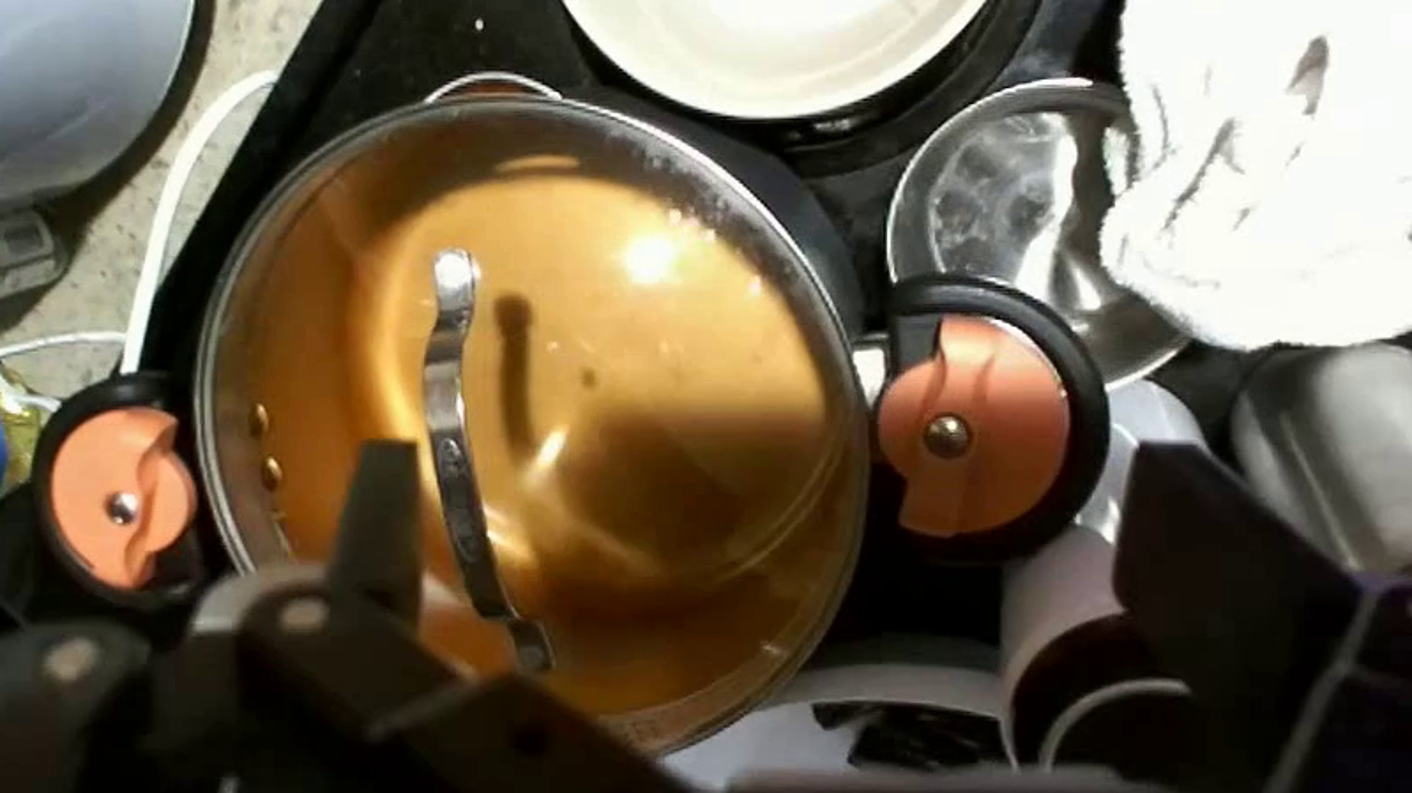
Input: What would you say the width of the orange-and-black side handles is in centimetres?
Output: 6.3 centimetres.
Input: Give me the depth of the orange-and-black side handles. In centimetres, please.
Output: 36.5 centimetres.
